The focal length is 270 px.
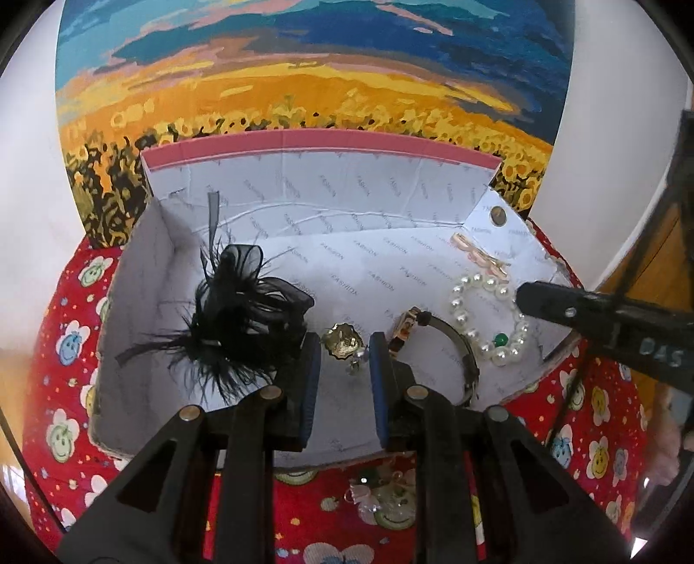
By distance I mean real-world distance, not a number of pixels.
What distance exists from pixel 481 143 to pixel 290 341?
22.7 centimetres

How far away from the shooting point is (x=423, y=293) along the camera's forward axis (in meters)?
0.185

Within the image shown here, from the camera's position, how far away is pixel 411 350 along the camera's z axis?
15.2 centimetres

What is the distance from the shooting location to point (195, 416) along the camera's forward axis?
0.063m

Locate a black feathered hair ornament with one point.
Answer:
[243, 311]

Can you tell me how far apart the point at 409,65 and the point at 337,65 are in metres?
0.053

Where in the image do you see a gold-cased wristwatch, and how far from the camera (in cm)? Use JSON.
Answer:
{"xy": [404, 329], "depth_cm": 13.4}

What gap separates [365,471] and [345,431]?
2.4 centimetres

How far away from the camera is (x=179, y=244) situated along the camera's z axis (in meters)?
0.183

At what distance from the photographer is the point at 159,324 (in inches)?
5.53

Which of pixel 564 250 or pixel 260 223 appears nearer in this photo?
pixel 260 223

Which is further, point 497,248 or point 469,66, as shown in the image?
point 497,248

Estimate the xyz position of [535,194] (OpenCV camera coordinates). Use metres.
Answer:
(0.232, -0.099, 0.248)

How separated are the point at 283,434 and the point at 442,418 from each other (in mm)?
46

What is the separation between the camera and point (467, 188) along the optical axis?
8.18 inches

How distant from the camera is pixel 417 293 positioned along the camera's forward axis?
18.4cm

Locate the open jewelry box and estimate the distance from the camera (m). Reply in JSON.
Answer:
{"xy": [276, 151], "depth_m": 0.153}

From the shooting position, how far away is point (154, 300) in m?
0.143

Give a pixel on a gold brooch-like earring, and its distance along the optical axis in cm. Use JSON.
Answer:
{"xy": [342, 342], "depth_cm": 13.1}

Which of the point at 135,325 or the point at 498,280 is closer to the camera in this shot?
the point at 135,325

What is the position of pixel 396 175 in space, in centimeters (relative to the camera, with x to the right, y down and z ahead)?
(4.1, -7.7, 18.8)
